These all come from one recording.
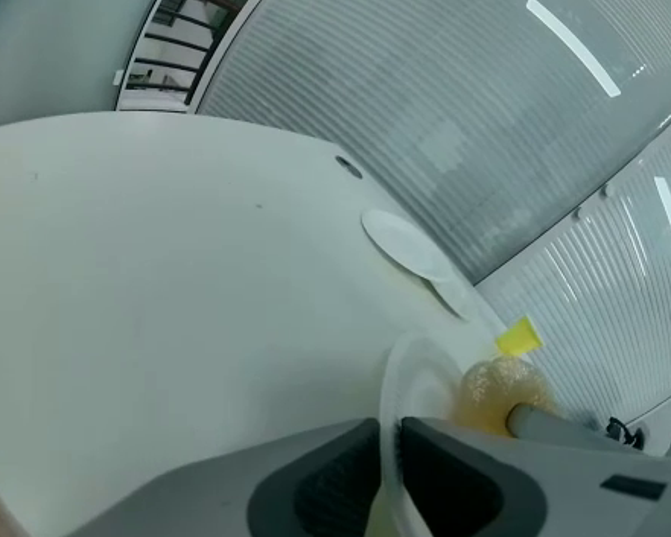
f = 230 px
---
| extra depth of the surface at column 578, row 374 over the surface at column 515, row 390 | 0.346 m |
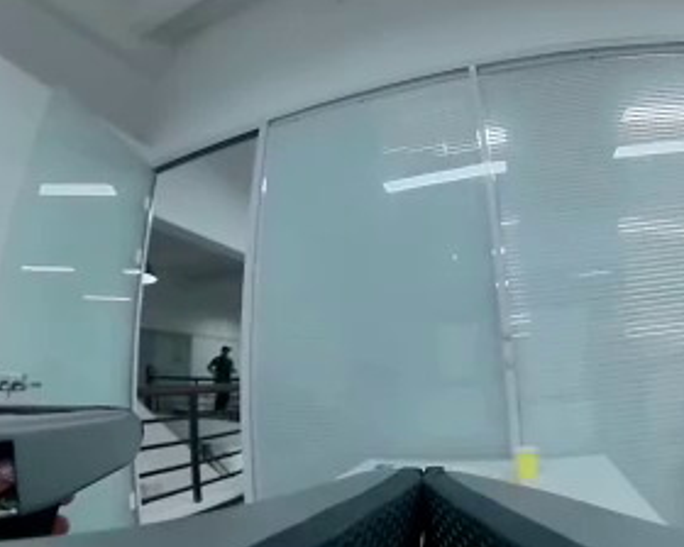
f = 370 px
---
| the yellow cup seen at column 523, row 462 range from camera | 0.821 m |
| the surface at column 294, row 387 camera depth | 1.486 m |
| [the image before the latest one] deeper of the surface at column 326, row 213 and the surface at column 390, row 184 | The surface at column 390, row 184 |
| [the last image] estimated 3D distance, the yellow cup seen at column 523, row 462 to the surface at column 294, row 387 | 0.938 m |
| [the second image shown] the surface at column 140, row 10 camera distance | 2.221 m |
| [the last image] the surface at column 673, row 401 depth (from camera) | 0.846 m |
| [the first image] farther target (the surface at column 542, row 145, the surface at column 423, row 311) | The surface at column 542, row 145 |
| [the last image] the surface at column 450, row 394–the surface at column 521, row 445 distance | 0.297 m |
